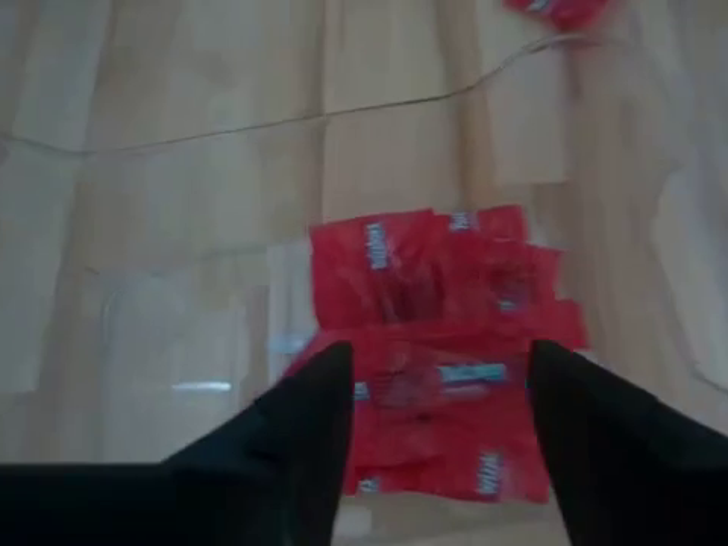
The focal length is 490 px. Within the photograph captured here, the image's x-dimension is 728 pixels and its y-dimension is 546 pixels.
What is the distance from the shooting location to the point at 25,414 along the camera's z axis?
240 millimetres

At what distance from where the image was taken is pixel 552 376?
8.7 cm

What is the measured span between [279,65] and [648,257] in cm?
22.9

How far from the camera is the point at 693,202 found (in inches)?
9.76

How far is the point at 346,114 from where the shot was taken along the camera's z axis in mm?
281

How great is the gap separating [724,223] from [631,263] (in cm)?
5.4

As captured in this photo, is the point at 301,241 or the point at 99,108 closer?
the point at 301,241

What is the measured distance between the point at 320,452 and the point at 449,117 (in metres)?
0.236

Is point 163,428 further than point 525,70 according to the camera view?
No

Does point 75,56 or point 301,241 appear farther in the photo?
point 75,56

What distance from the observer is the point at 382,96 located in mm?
283

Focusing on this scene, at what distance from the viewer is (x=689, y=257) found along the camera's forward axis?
0.239 m

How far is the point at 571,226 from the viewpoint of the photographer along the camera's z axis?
249 mm

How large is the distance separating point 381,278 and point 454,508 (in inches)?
4.14

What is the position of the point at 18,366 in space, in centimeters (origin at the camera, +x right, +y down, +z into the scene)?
(-17.0, 4.6, 24.8)

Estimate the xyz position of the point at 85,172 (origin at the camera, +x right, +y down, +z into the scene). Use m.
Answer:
(-0.155, -0.056, 0.281)

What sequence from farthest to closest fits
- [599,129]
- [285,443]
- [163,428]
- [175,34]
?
[175,34]
[599,129]
[163,428]
[285,443]

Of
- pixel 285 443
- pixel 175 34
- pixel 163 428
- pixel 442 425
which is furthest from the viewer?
pixel 175 34

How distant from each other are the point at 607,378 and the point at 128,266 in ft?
0.797

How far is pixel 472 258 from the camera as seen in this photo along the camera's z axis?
229 millimetres

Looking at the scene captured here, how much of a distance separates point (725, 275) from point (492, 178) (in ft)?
0.405

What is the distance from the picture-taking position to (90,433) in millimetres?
235

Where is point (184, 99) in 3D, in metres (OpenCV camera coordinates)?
(-0.105, -0.101, 0.293)
